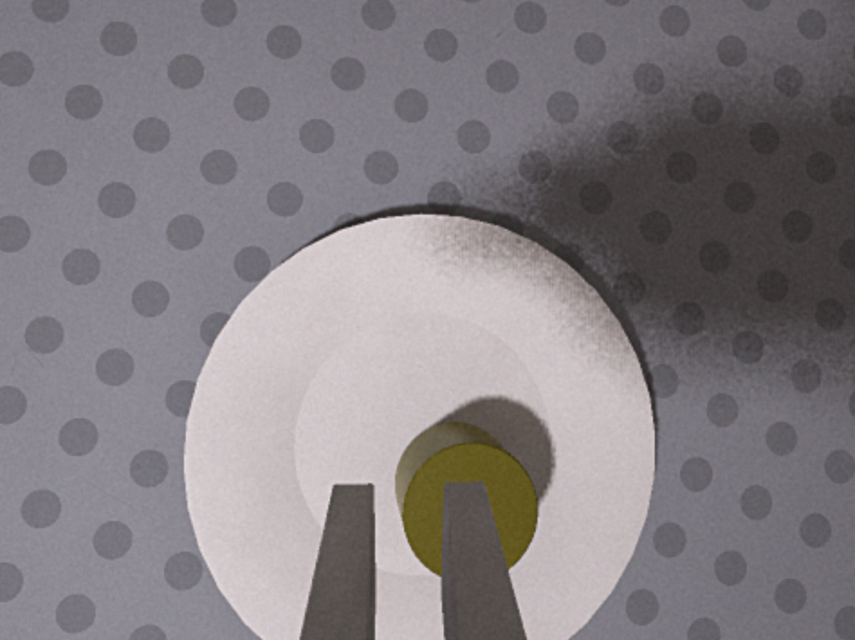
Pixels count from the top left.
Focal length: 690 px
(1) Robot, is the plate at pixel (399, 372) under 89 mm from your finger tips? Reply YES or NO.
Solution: NO
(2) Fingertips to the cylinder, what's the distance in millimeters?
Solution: 164 mm
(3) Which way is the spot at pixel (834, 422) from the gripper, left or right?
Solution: right
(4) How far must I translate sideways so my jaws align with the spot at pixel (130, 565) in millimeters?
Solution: left 114 mm
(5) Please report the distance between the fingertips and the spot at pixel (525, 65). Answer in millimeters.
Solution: 260 mm
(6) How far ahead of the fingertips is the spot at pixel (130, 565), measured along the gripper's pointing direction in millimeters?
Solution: 147 mm
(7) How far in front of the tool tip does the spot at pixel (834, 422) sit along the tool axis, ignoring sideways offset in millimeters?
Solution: 189 mm
